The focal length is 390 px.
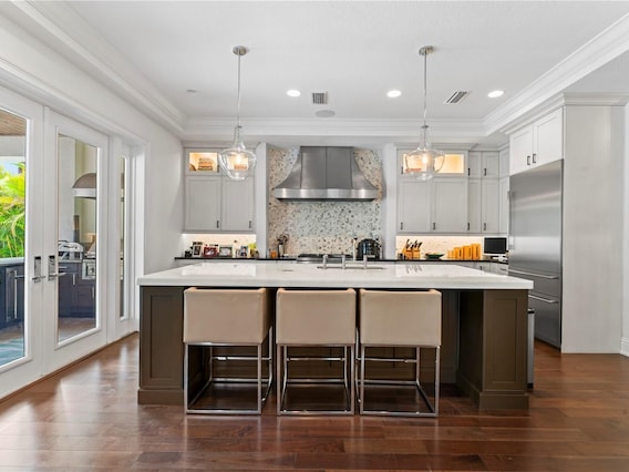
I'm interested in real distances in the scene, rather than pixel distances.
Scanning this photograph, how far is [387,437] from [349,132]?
422 cm

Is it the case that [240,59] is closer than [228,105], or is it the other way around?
[240,59]

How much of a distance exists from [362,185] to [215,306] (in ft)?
12.6

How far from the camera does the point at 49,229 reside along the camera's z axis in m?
3.25

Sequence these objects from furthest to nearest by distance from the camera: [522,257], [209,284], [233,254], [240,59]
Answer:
[233,254] → [522,257] → [240,59] → [209,284]

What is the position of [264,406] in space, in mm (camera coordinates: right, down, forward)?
(-349, 1179, 2680)

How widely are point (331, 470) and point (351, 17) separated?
118 inches

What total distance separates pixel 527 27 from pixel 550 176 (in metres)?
1.77

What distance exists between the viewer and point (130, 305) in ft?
15.3

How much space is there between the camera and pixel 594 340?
156 inches

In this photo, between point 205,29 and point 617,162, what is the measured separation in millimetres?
4191

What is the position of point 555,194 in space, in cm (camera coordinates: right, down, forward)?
(257, -44, 408)

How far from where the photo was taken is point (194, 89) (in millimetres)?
4391

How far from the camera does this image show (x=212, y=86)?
4.31m

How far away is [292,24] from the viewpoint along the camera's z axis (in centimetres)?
302

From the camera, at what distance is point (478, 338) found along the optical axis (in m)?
2.67

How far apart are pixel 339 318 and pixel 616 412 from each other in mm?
1988

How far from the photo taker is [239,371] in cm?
310

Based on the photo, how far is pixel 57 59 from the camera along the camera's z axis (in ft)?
9.95

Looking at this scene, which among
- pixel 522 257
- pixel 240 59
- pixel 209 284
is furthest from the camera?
pixel 522 257

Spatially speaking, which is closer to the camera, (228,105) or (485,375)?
(485,375)

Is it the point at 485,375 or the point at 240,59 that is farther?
the point at 240,59

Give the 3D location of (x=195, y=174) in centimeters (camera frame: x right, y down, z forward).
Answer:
(-183, -95, 597)
